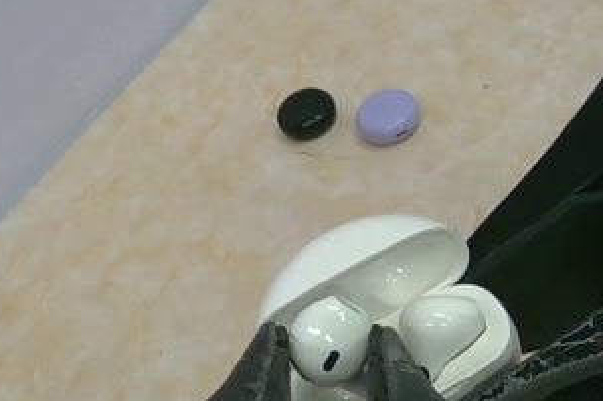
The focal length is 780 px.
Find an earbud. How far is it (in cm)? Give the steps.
Pixel: (329, 334)
Endpoints: (322, 386), (334, 298)
Size in pixels = sqrt((334 - 322)^2 + (386 - 298)^2) = 89 px
True size: about 1.7 cm
Distance from the camera = focal length * true size / size in pixels = 780 * 1.7 / 89 = 14.9 cm
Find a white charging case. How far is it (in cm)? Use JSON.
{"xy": [382, 261], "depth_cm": 15.3}
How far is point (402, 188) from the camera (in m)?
0.558
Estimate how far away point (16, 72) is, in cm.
66.0
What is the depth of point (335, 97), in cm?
64.4
